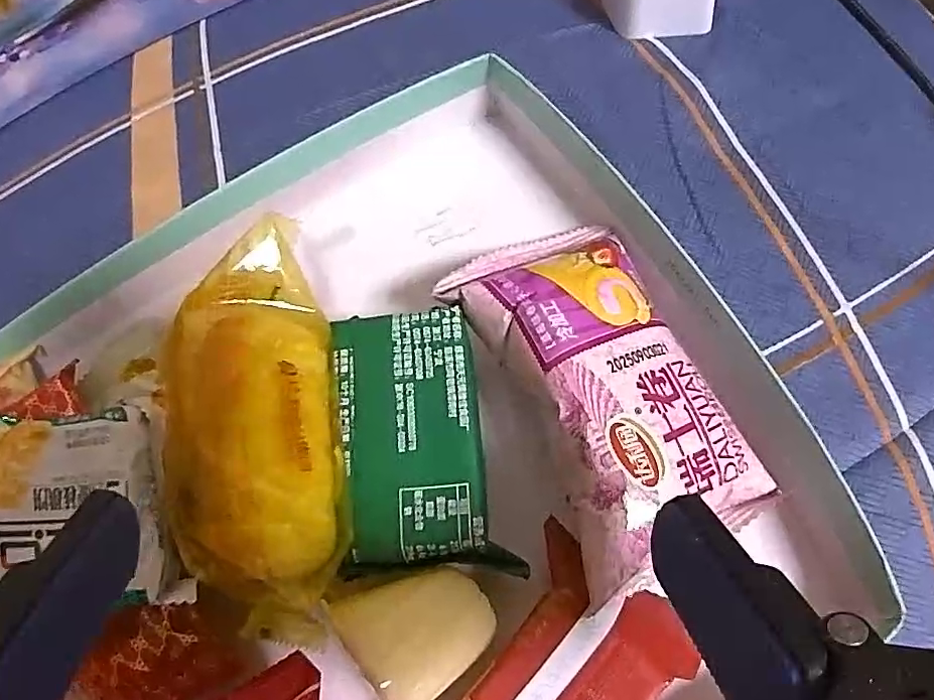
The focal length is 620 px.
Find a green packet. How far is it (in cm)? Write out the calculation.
Pixel: (404, 370)
Edges: (423, 311), (435, 562)
Size in pixels = √((435 - 423)² + (562 - 311)²) = 251 px
Physical size ≈ 6.9 cm
Distance from the camera = focal length × physical size / size in pixels = 620 × 6.9 / 251 = 17.0 cm
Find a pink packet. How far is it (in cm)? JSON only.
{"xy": [656, 438], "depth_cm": 13.4}
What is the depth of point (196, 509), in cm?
14.0
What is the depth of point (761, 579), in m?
0.072
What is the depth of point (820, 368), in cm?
16.7
